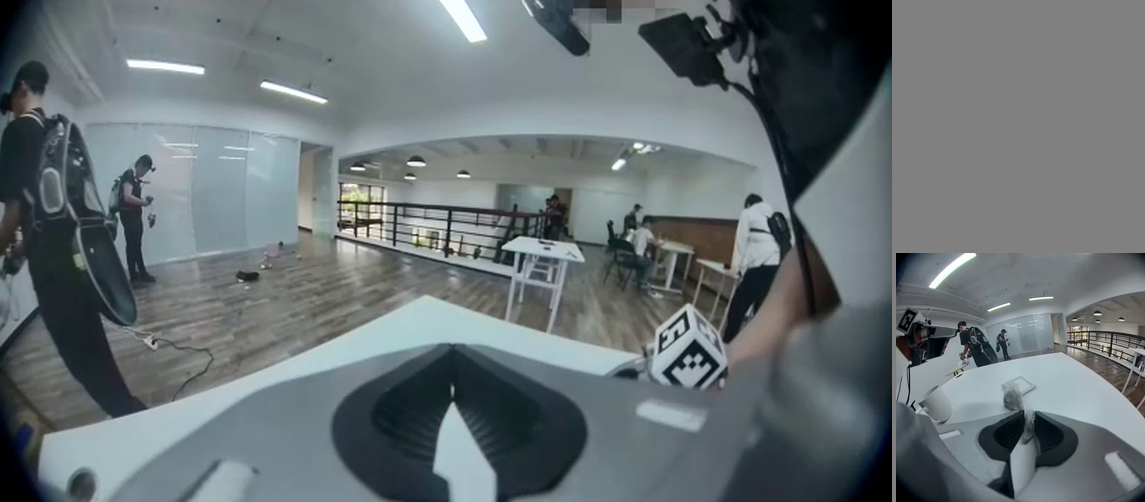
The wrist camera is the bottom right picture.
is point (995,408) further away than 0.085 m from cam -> yep
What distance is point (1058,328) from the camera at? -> 4.0 m
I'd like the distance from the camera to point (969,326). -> 3.0 m
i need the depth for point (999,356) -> 4.7 m
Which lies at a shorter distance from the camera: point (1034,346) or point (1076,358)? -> point (1076,358)
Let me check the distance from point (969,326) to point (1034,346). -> 3.8 m
